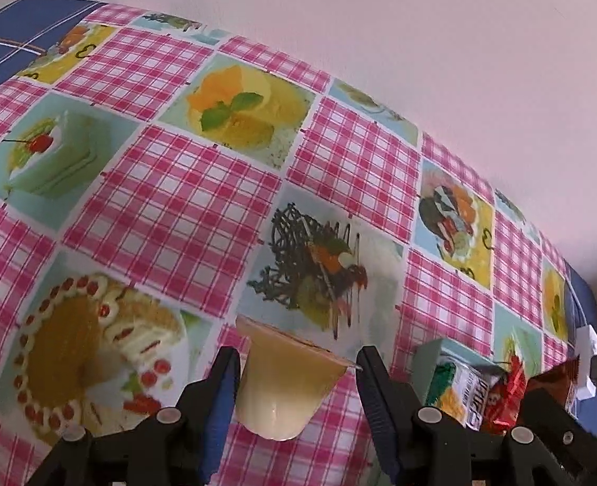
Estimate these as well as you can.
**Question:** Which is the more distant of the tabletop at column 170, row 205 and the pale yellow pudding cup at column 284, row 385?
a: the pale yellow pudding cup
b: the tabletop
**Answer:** b

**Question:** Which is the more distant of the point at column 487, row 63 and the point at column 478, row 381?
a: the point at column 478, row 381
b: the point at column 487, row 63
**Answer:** b

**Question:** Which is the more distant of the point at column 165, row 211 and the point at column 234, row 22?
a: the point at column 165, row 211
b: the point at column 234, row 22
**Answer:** b

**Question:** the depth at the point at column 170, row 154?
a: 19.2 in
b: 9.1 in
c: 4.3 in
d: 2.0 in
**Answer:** b

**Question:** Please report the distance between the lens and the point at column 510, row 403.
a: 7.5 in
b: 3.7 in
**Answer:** a

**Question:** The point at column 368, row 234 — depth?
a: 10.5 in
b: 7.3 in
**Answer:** a

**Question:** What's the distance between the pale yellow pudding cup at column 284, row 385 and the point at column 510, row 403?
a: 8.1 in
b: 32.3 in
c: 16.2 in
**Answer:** a

